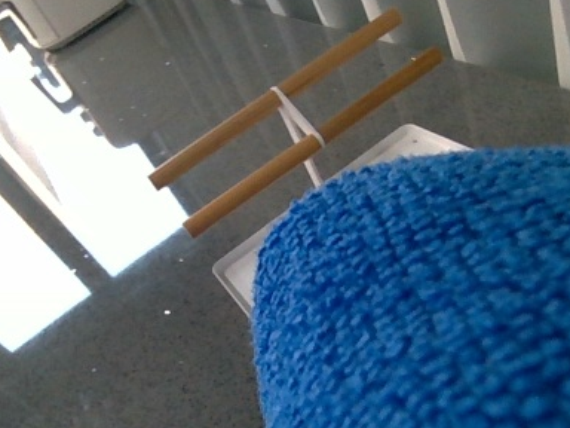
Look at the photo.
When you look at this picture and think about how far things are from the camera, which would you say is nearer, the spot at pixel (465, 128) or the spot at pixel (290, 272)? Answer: the spot at pixel (290, 272)
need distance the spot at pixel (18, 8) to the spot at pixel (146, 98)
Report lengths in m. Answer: 0.535 m
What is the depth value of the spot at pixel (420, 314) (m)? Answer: 0.062 m
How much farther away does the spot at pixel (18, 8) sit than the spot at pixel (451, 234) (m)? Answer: 1.281 m
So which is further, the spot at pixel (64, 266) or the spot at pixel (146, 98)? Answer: the spot at pixel (146, 98)
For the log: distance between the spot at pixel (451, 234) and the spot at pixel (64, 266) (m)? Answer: 0.709 m
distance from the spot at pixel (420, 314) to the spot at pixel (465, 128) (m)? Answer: 0.557 m
